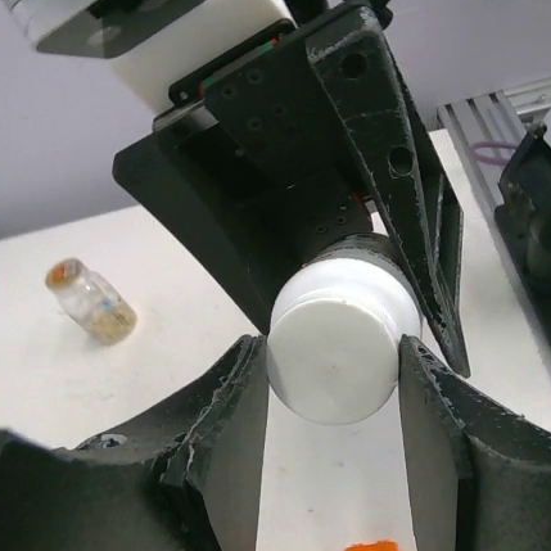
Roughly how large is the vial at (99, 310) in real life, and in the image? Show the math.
Actual size ≈ 10.1 cm
Opposite edges: (55, 266), (125, 336)
Size in pixels = √((125 - 55)² + (336 - 266)²) = 99 px
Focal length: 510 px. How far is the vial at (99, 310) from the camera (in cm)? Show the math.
Distance = focal length · actual size / size in pixels = 510 · 10.1 / 99 = 52.0 cm
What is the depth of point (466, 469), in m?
0.069
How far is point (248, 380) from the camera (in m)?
0.108
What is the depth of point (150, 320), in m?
0.553
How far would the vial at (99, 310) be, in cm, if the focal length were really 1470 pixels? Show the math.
Distance = focal length · actual size / size in pixels = 1470 · 10.1 / 99 = 150.0 cm
